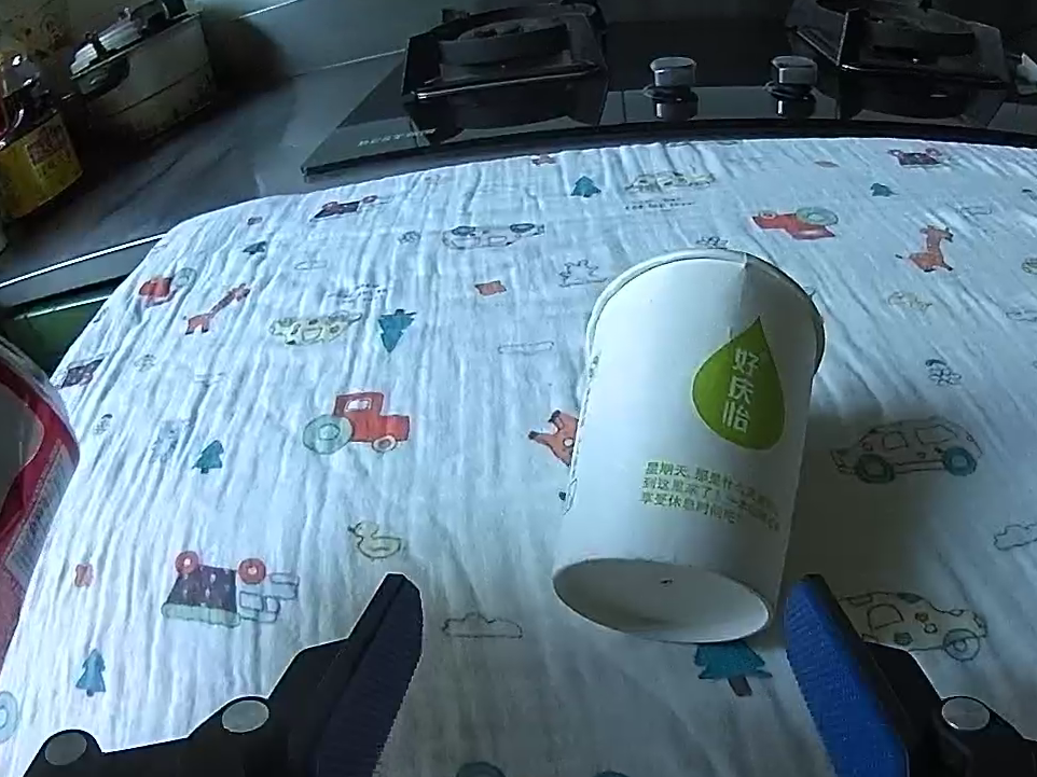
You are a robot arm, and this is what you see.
i wonder if the white paper cup is wider than 1 in
yes
Please compare the gas stove and the white paper cup and say which is nearer to the camera. Answer in a sentence.
The nearer to the camera, of the gas stove and the white paper cup, is the white paper cup.
length the white paper cup please
Answer in a sentence.
Physically, the white paper cup is about 4.0 in in length.
